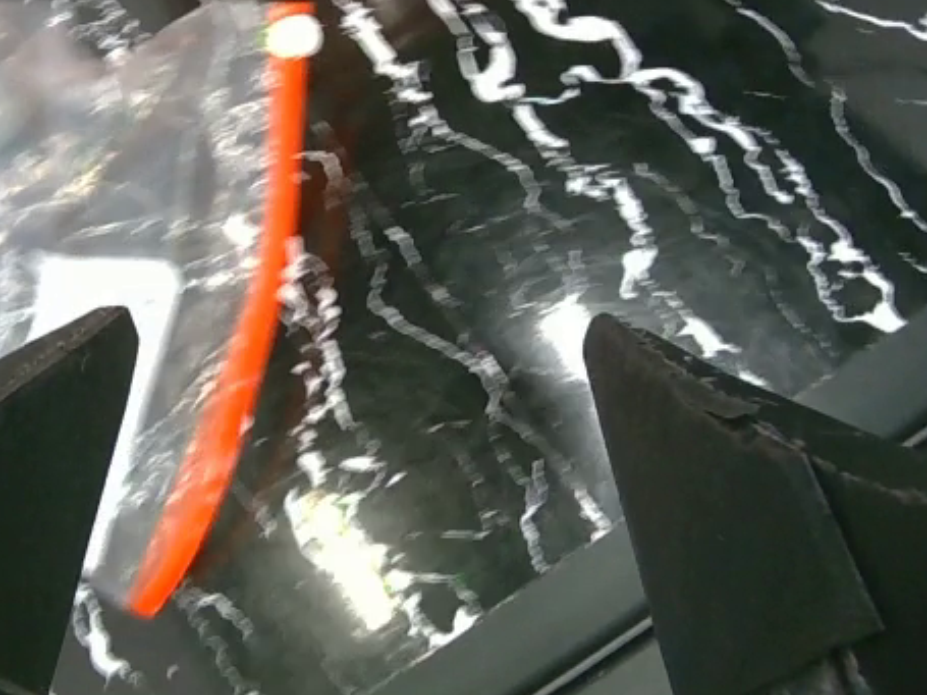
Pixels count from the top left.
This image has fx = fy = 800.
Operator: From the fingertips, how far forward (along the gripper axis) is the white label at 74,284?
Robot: 14.3 centimeters
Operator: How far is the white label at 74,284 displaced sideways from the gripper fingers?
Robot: 13.9 centimeters left
